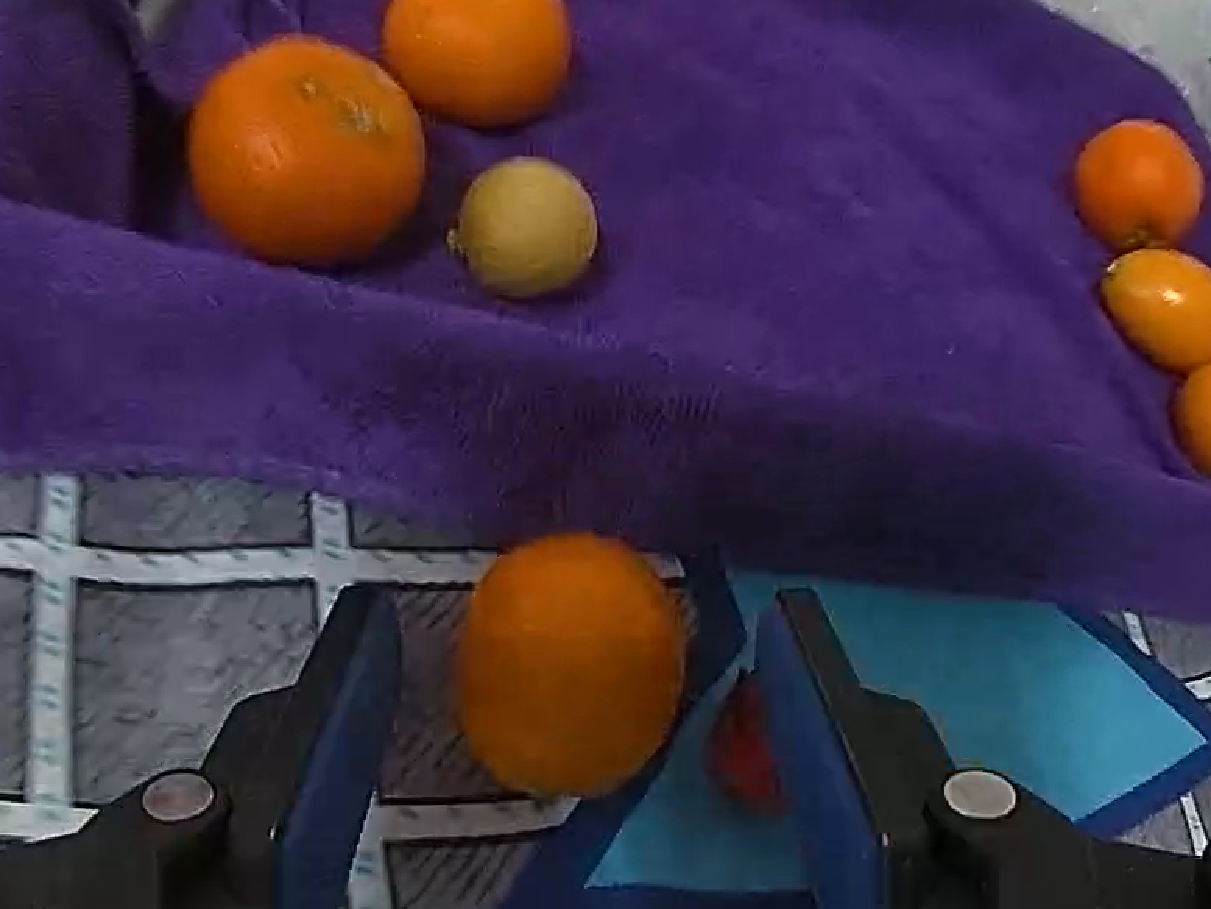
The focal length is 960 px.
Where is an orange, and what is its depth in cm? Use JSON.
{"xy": [571, 664], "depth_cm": 11.4}
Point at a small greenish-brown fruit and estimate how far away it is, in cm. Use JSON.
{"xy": [526, 228], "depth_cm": 16.1}
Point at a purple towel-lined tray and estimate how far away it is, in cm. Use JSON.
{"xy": [755, 284], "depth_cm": 19.7}
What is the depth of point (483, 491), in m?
0.14
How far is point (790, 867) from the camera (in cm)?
13.0
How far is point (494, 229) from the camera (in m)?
0.16
